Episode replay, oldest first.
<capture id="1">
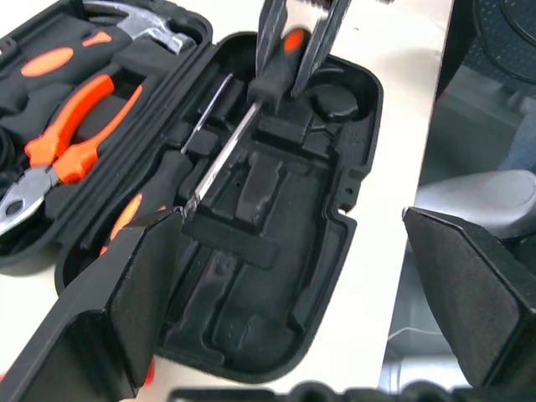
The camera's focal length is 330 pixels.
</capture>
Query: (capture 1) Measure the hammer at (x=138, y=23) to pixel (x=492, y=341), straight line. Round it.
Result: They're about 32 centimeters apart.
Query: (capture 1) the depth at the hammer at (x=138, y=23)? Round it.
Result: I'd estimate 28 centimeters.
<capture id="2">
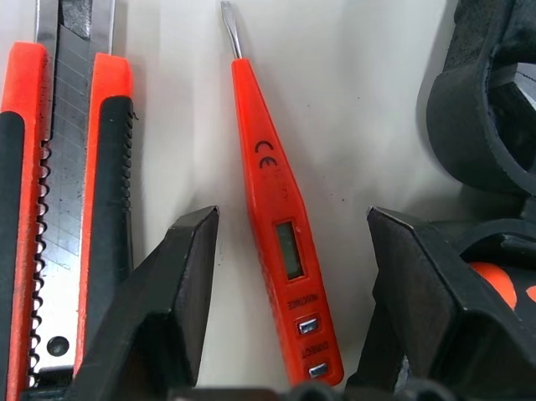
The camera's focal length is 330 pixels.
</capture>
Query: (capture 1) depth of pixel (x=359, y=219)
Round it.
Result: Somewhere near 23 centimeters.
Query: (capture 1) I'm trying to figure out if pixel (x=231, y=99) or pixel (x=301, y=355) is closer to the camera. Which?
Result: Pixel (x=301, y=355) sits closer.
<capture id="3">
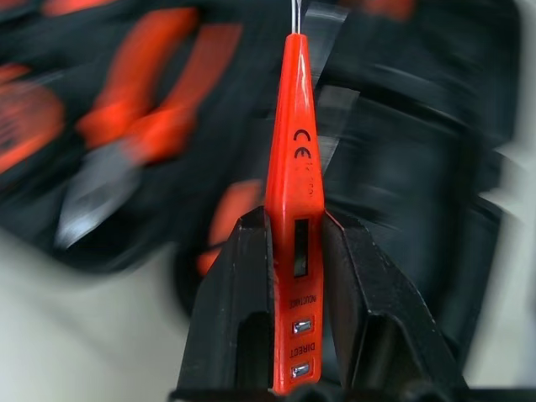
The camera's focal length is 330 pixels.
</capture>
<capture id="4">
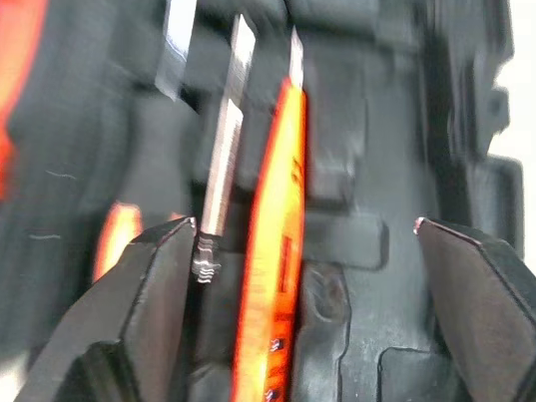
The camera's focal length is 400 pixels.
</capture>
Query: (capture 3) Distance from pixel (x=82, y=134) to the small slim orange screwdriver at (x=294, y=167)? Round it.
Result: Around 12 centimeters, point to point.
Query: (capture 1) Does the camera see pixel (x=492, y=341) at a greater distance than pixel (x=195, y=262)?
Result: No
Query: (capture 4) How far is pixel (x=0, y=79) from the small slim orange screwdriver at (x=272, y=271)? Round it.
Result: Straight line: 10 centimeters.
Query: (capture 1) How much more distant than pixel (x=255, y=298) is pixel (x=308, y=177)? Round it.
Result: It's 4 centimeters deeper.
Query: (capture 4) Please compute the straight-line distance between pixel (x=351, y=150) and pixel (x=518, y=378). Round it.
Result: It's about 8 centimeters.
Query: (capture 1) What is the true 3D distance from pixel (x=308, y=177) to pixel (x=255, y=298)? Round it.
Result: Just about 9 centimeters.
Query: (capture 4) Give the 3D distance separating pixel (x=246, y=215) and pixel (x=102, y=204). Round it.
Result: That's roughly 4 centimeters.
